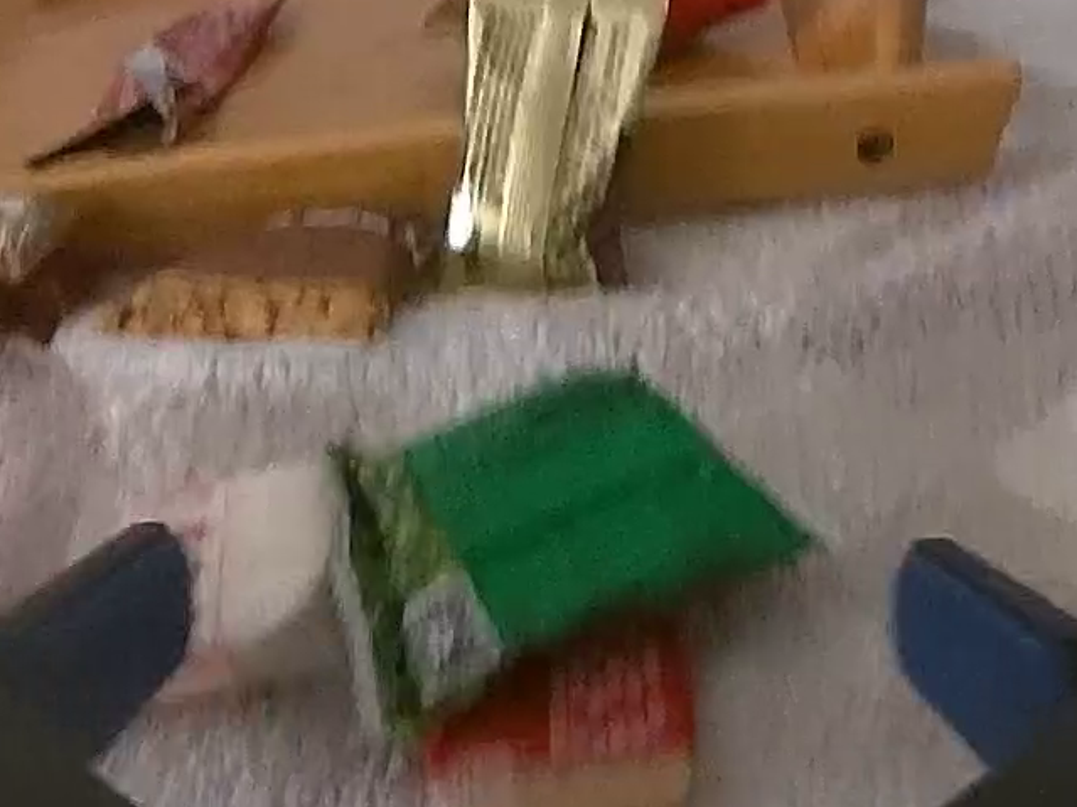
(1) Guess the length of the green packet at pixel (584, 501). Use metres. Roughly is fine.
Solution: 0.06
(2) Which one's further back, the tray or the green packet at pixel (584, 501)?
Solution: tray
